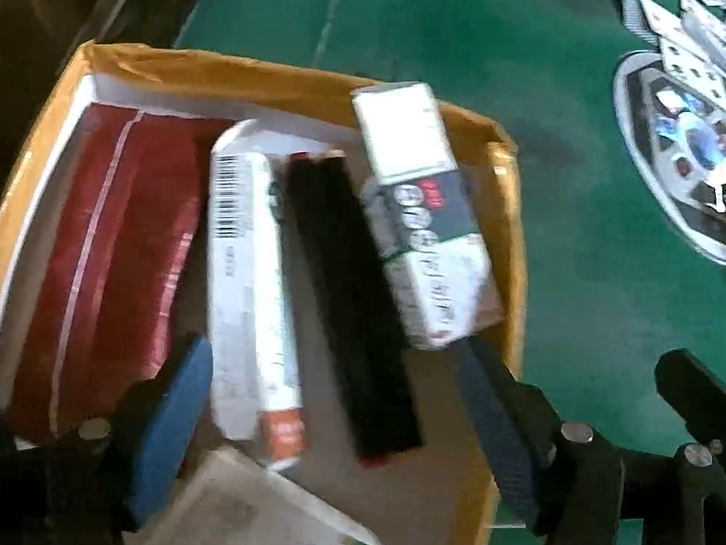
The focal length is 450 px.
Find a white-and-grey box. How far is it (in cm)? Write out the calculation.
Position in the image: (427, 224)
Opposite edges: (370, 228), (469, 198)
Span in the image = √((469 − 370)² + (228 − 198)²) = 103 px
Real span ≈ 4.5 cm
Distance from the camera = focal length × real span ÷ span in the image = 450 × 4.5 ÷ 103 = 19.7 cm
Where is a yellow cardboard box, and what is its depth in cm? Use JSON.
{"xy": [229, 70], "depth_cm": 20.3}
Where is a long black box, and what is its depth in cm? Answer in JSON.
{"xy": [353, 312], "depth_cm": 19.9}
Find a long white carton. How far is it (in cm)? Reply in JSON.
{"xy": [251, 268], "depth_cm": 18.4}
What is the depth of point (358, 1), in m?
0.298
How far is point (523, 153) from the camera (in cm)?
26.0
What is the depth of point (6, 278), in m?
0.169
